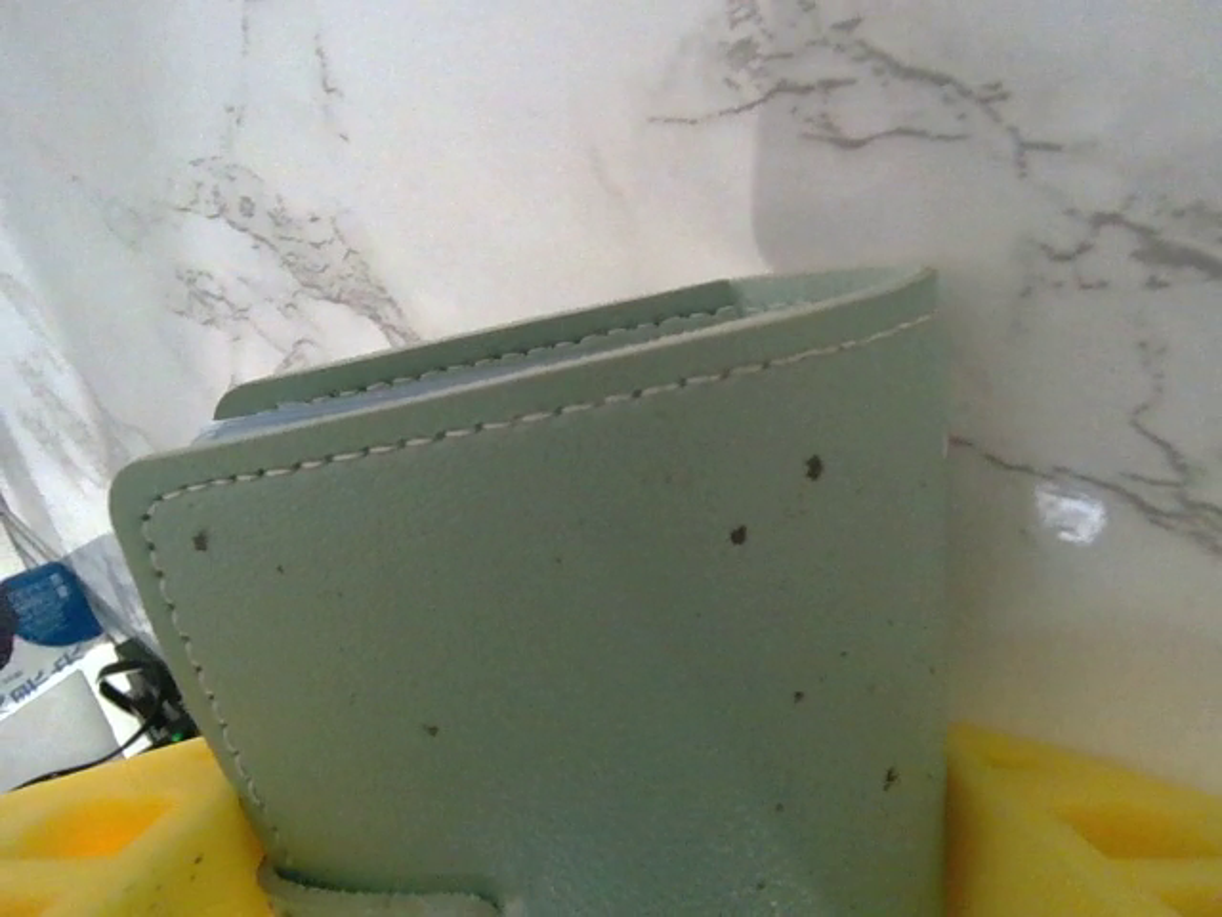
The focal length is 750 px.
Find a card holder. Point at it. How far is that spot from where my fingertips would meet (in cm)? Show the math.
Where the fingertips would meet: at (615, 755), depth ≈ 9.3 cm
Card holder: at (573, 631), depth ≈ 6.0 cm
Ahead = object depth − fingertip depth = 6.0 − 9.3 = -3.3 cm
Right of the fingertips ≈ -0.4 cm
Down from the fingertips ≈ -2.3 cm
Distance = √(ahead² + right² + down²) = √((-3.3)² + (-0.4)² + (-2.3)²) = 4.0 cm
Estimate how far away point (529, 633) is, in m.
0.06
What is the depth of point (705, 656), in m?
0.06
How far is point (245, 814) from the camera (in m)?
0.07
